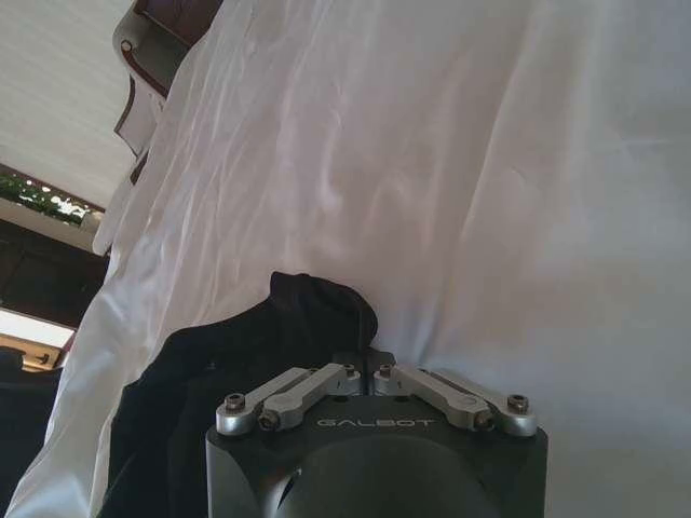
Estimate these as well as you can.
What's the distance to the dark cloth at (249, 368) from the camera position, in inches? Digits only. 11
